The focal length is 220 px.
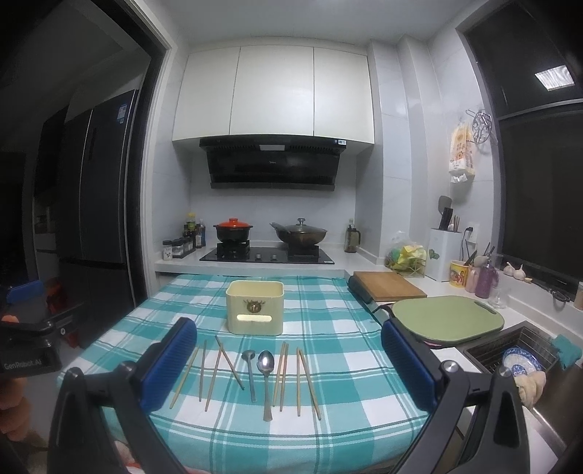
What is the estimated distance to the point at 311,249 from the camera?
1.34 meters

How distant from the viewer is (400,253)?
3.313 ft

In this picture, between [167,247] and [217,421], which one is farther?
[167,247]

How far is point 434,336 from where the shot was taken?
1.437 ft

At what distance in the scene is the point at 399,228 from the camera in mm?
1157

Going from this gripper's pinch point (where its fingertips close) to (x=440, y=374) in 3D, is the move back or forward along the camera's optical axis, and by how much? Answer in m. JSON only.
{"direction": "back", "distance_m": 0.069}

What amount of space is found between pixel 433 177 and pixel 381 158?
31.3cm

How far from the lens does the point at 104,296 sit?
1.04m

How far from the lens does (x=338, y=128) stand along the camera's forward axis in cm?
115.6

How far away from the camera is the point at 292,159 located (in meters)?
1.37

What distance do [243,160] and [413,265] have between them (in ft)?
3.89

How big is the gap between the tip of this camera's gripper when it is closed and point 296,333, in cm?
53.4

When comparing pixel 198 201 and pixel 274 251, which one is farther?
pixel 198 201

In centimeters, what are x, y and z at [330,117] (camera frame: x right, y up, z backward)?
(25.2, 79.6, -114.1)

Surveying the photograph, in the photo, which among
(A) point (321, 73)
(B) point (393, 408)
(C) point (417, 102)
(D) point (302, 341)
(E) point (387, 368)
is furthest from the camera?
(A) point (321, 73)

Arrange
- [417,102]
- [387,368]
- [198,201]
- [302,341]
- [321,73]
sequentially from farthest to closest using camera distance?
[198,201], [321,73], [417,102], [302,341], [387,368]

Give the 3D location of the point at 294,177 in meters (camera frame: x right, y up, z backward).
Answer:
(0.046, 0.502, -1.445)

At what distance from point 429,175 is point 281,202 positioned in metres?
1.02

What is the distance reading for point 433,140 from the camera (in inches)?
35.65

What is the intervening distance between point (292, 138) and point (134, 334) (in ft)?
3.96

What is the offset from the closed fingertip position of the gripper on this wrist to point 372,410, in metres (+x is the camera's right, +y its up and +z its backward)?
(0.160, -0.262, -0.196)

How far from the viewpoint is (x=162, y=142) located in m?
1.02

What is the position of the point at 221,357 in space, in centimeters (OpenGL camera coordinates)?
(-16.2, -25.6, -48.8)

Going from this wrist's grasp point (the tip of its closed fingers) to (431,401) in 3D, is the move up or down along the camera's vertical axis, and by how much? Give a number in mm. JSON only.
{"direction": "down", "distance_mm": 18}

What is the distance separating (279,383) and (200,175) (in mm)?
1553

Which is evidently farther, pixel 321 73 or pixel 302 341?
pixel 321 73

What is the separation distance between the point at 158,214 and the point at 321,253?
1.02 metres
